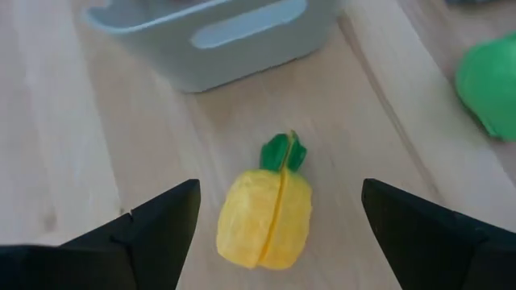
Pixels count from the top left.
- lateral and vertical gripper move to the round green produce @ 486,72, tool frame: right by 11.6cm, then up by 4.5cm
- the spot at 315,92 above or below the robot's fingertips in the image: above
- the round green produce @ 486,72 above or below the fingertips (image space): above
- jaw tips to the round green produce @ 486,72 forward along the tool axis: 5.4cm
